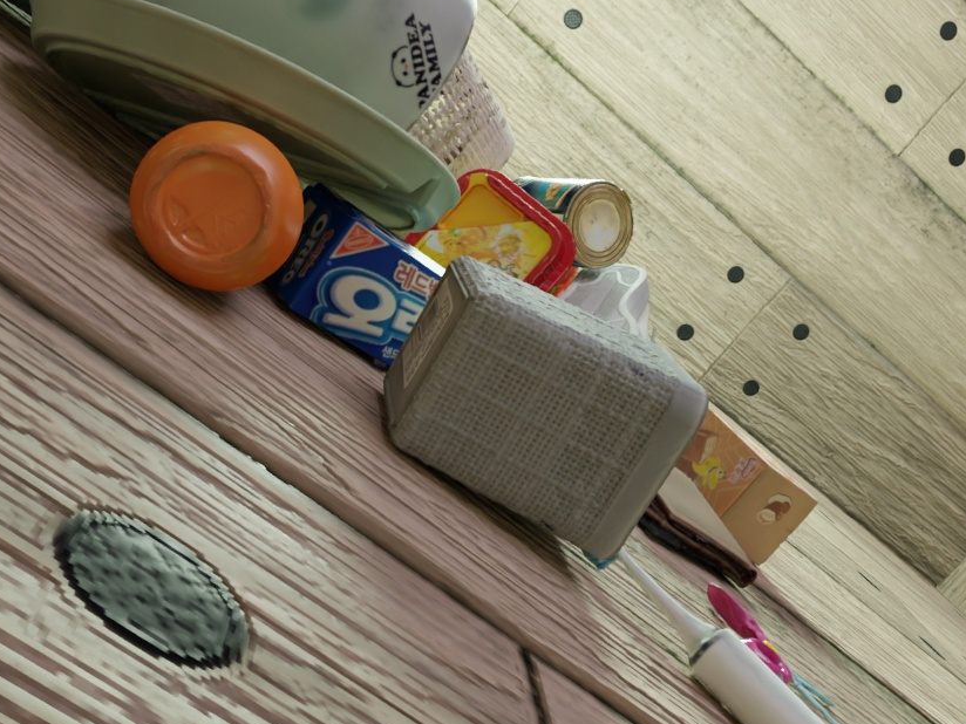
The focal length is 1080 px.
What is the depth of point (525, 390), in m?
0.441
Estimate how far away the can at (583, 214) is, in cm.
93.1
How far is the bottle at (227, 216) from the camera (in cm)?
47.5
